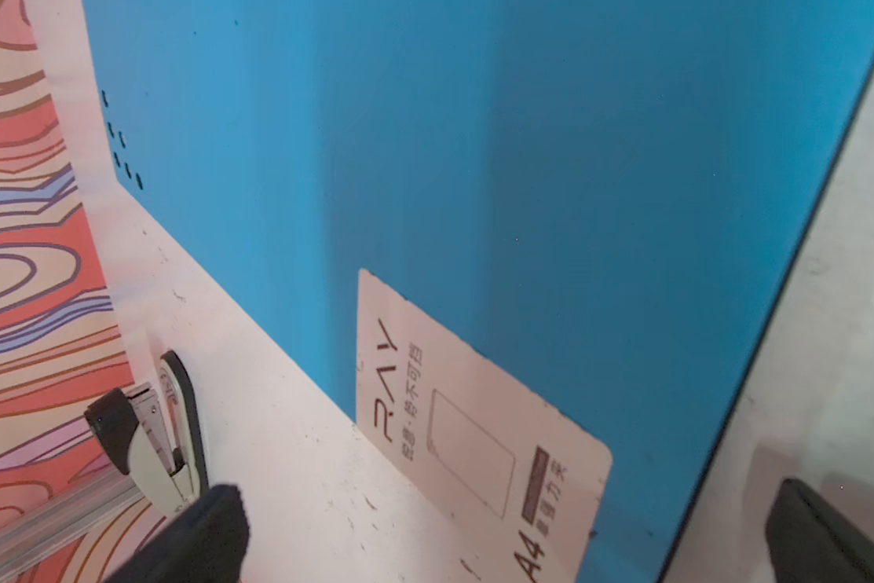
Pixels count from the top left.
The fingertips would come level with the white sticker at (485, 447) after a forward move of 0.031 m.
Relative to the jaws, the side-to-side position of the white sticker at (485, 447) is 0.002 m left.
